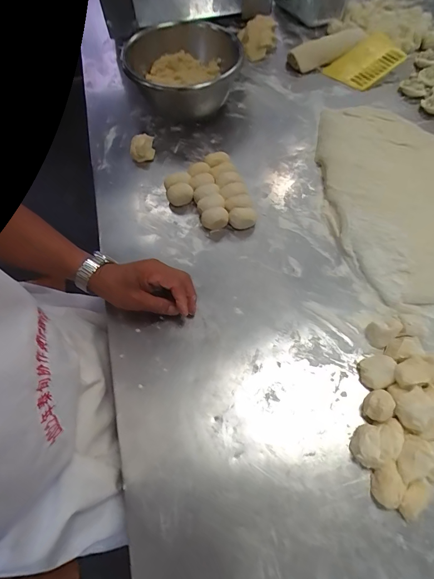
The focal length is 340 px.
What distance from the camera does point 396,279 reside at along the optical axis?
51.1cm

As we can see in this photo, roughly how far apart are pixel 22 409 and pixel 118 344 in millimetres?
181

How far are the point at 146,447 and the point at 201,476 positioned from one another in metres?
0.079

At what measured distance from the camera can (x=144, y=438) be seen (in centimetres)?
44.1

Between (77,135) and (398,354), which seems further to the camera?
(77,135)

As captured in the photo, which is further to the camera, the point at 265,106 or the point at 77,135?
the point at 77,135

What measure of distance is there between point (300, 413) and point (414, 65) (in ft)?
2.814

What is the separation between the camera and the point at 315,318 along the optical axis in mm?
519

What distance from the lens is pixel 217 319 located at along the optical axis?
0.520m

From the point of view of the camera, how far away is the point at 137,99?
0.756 m

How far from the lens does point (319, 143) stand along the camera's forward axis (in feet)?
2.218

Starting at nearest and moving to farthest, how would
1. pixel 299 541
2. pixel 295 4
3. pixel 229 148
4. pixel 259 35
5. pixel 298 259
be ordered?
pixel 299 541, pixel 298 259, pixel 229 148, pixel 259 35, pixel 295 4

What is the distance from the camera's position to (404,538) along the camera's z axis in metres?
0.385

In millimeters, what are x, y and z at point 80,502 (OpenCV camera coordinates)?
(-178, 278, 441)

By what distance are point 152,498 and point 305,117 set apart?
765 millimetres

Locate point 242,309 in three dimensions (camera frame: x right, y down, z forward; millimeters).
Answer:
(40, 32, 529)

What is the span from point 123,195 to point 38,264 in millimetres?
226

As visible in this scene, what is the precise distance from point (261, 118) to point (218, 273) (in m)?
0.435

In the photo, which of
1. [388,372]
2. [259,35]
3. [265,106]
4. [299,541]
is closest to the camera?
[299,541]

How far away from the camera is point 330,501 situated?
1.314 ft

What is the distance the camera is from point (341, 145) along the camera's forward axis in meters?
0.630

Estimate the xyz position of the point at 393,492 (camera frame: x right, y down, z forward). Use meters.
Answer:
(0.201, 0.232, 0.385)

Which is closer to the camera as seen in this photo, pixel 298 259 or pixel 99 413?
pixel 99 413
